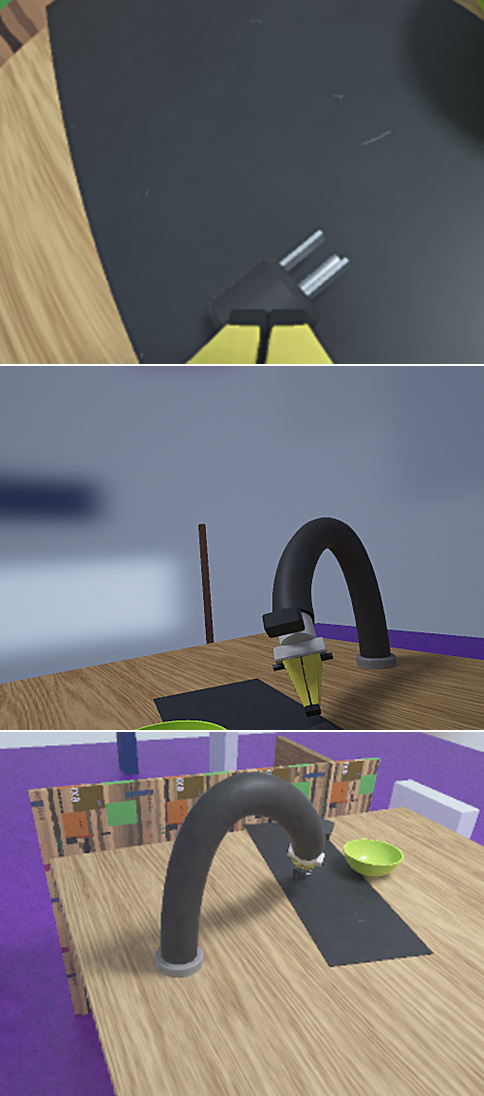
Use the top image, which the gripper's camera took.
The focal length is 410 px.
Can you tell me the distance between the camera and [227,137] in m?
0.193

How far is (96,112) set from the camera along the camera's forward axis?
0.235 metres

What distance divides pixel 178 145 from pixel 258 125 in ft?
0.134

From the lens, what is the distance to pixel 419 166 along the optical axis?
0.155 metres

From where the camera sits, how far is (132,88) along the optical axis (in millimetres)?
234

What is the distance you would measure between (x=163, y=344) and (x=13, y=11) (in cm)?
48.6

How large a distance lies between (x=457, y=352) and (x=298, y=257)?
0.064 m

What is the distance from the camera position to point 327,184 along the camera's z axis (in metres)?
0.165

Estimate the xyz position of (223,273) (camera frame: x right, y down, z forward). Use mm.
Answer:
(-8, 36, 160)

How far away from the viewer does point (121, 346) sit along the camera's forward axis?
16.0cm

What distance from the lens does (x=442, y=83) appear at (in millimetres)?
171

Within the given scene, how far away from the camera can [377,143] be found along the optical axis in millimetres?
166

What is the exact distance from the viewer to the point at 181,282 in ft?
0.537

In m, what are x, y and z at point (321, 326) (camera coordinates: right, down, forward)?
(0.027, 0.051, 0.138)

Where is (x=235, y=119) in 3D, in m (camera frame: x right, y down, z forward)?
(-0.004, -0.030, 0.197)
